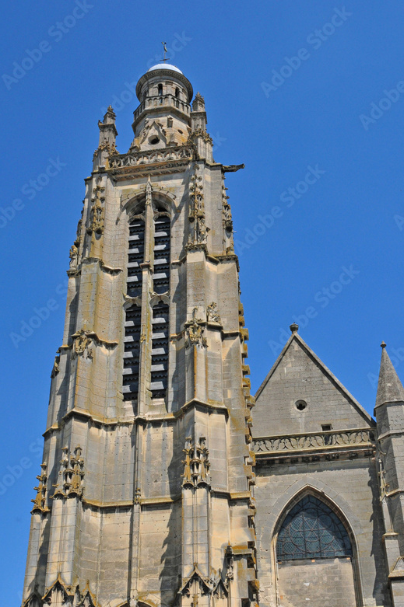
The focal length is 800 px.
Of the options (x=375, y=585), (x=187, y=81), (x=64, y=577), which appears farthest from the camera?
(x=187, y=81)

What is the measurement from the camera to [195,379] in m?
22.1

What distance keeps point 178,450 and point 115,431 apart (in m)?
1.99

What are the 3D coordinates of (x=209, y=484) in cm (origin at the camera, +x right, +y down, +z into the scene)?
(19, 457, 2008)

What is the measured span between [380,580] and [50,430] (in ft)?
34.0

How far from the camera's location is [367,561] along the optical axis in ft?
75.9

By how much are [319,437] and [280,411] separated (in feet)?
5.90

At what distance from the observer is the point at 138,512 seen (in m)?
20.7

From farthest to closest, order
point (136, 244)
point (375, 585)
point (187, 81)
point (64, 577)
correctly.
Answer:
point (187, 81) → point (136, 244) → point (375, 585) → point (64, 577)

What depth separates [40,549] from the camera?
2052 centimetres

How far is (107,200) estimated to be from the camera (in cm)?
2760

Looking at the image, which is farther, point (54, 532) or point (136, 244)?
point (136, 244)

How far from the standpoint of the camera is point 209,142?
96.1 feet

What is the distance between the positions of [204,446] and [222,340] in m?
4.07

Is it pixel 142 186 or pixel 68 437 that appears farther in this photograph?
pixel 142 186

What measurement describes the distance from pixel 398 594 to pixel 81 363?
10815mm

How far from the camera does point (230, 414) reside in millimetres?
22407

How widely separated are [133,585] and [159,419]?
182 inches

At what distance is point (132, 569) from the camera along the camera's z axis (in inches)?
787

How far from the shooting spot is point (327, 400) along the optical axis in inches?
1053

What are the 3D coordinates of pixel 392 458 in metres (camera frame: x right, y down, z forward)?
(5.69, 4.64, 23.65)

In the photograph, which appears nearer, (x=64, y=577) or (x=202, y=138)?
(x=64, y=577)

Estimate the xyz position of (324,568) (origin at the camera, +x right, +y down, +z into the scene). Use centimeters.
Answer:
(363, 788, 2347)
